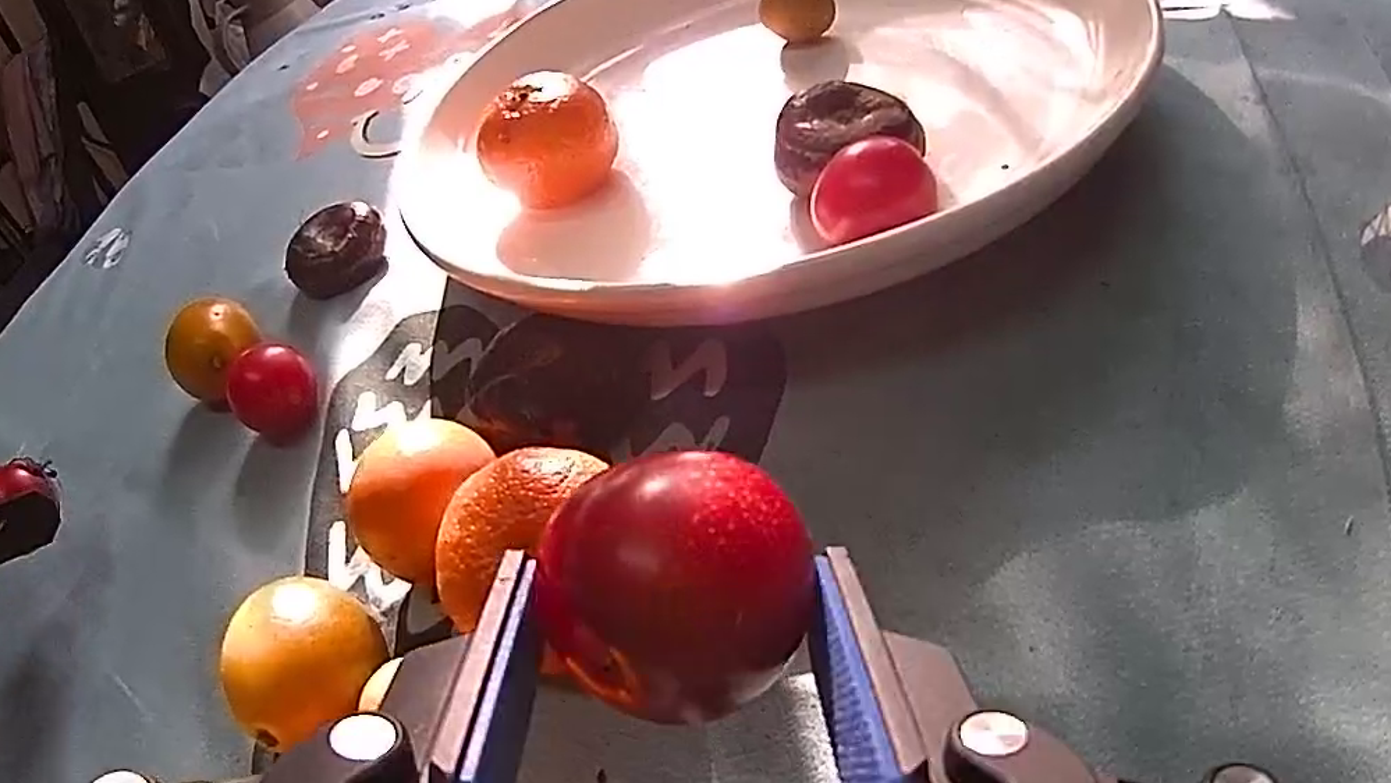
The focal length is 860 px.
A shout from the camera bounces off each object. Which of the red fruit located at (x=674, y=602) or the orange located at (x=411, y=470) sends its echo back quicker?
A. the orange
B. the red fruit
B
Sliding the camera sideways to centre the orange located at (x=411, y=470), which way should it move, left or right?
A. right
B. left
B
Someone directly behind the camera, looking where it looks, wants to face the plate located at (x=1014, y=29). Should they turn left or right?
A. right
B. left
A
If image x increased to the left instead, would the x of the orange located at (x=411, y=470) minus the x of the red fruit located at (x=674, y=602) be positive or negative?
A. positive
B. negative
A
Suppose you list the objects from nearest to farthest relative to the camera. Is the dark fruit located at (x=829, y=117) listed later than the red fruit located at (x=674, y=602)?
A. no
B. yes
B
